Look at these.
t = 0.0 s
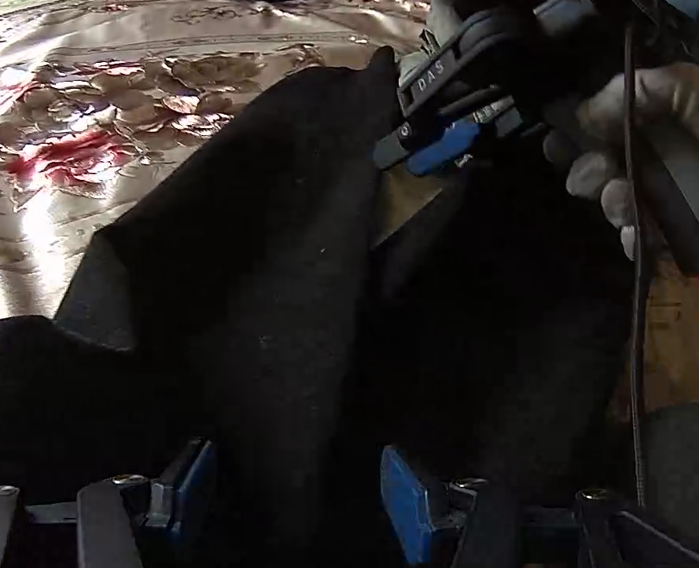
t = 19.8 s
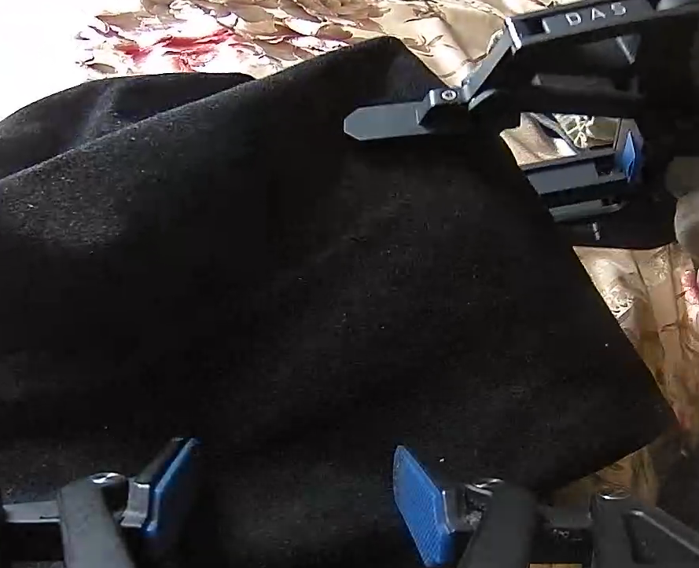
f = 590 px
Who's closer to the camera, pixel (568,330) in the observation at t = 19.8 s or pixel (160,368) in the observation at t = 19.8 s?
pixel (160,368) in the observation at t = 19.8 s
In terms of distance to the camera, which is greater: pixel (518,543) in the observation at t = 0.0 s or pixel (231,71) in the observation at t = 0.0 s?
pixel (231,71) in the observation at t = 0.0 s
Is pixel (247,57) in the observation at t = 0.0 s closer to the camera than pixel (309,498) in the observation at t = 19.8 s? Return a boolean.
False
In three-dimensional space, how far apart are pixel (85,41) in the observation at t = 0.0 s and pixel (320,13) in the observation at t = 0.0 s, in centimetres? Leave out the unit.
33.6
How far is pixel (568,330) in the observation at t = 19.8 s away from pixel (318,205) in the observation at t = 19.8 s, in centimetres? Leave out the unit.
9.5
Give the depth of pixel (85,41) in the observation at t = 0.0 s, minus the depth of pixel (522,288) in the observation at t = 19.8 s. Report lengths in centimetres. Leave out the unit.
41.0
